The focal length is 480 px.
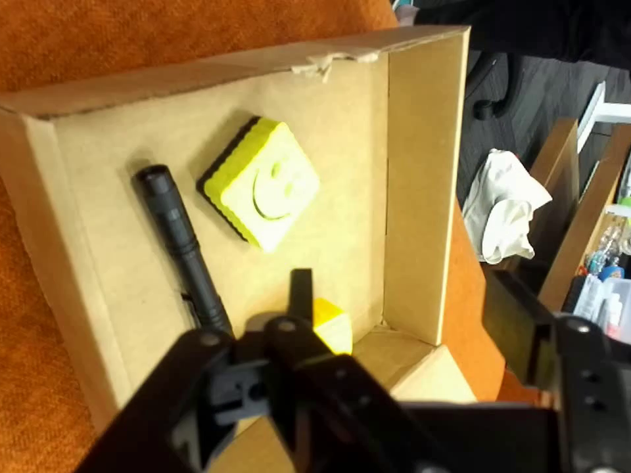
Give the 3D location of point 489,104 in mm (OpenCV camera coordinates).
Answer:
(513, -389, 1425)

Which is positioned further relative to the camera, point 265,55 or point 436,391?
point 436,391

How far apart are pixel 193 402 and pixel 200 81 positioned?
10.8 cm

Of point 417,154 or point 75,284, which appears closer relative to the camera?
point 75,284

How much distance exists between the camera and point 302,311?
0.13 metres

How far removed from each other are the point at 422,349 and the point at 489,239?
126.3 centimetres

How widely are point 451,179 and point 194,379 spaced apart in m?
0.26

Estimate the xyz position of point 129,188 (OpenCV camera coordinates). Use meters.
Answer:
(-0.080, -0.021, 0.209)

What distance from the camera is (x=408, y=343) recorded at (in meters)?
0.39

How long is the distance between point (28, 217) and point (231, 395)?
102 millimetres

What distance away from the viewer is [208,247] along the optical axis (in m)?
0.25

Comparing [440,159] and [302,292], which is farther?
[440,159]

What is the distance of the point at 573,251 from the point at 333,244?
1.59m

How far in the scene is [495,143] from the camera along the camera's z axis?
65.51 inches

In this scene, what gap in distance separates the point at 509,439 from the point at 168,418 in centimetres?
6.3

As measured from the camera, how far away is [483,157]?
63.40 inches

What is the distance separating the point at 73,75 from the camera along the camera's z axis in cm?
18.1

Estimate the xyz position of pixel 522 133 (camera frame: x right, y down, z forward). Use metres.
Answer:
(0.784, -0.389, 1.825)

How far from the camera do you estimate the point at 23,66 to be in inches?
6.67

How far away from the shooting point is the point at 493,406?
0.10 metres

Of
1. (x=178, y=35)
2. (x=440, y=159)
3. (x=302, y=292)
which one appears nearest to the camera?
(x=302, y=292)

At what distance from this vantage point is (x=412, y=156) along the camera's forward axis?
330 millimetres

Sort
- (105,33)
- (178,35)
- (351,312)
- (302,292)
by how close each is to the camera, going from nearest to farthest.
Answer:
(302,292)
(105,33)
(178,35)
(351,312)
